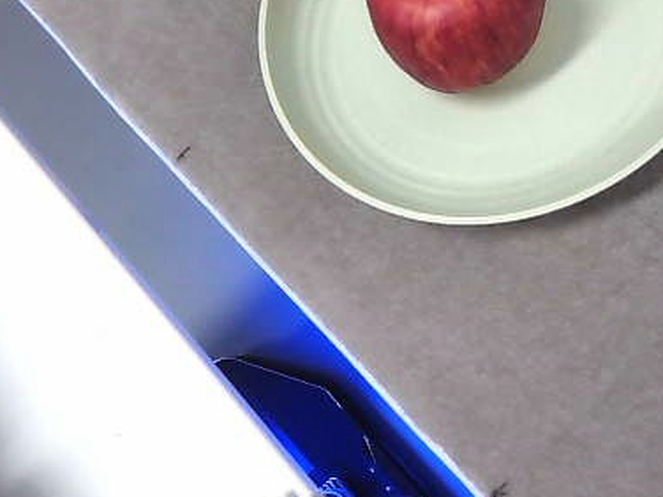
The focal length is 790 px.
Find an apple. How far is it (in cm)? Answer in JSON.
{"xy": [457, 11], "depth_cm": 30.2}
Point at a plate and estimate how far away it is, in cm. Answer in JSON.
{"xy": [630, 51], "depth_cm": 34.1}
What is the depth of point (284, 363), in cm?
116.5
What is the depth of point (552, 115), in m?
0.347
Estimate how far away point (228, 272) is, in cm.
121.8
